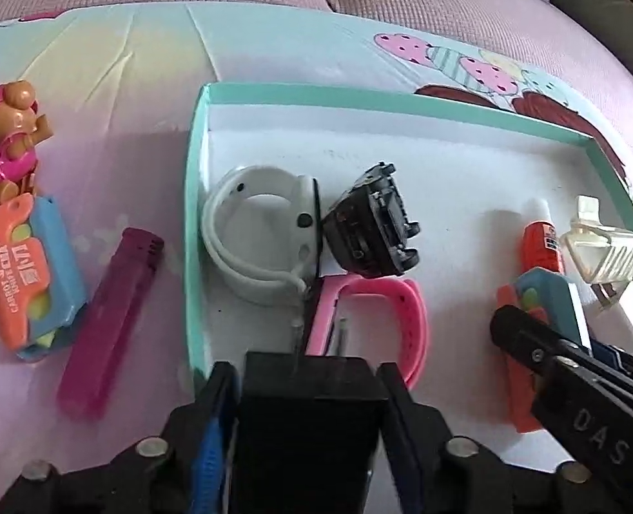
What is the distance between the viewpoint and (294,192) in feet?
0.49

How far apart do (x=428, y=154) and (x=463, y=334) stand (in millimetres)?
112

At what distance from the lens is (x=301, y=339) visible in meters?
0.14

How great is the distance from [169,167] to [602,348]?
219 mm

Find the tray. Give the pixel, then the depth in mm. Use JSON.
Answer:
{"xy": [194, 190], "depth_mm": 151}

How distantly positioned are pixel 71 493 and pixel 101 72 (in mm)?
243

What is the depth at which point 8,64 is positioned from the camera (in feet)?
0.66

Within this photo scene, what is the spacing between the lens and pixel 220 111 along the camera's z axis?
18.9 cm

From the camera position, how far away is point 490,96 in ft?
0.95

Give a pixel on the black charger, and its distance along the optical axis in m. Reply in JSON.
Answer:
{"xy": [304, 441], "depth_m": 0.093}

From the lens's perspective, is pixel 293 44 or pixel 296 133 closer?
pixel 296 133

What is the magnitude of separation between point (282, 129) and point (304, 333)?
0.12m

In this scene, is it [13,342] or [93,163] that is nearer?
[13,342]

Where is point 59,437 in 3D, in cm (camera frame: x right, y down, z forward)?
(-9.5, 6.7, 11.3)

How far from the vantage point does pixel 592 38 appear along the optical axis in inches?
24.74

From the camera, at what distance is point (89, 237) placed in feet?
0.52

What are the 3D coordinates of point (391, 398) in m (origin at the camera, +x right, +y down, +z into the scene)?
(0.020, 0.036, 0.096)

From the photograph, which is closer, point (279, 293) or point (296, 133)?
point (279, 293)

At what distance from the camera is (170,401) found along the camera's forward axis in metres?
0.13
